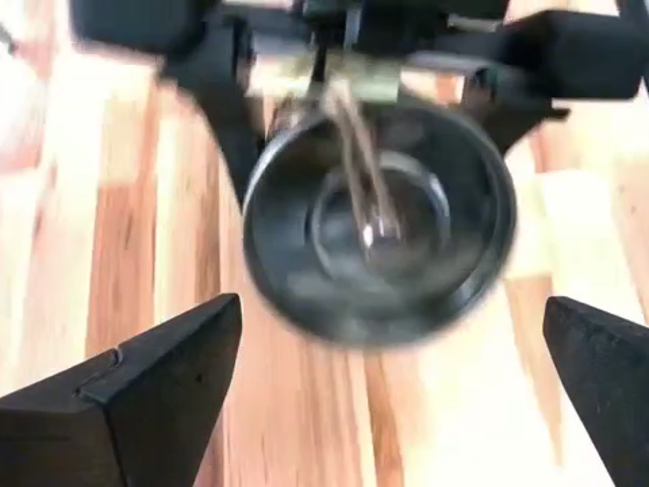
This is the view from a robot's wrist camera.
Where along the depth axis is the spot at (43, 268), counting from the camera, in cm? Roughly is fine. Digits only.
31
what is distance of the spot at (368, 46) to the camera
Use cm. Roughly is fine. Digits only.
15
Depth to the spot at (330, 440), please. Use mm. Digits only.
255
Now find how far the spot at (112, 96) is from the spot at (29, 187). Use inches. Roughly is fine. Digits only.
4
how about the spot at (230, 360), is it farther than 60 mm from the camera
Yes
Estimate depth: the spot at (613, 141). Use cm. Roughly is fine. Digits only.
29
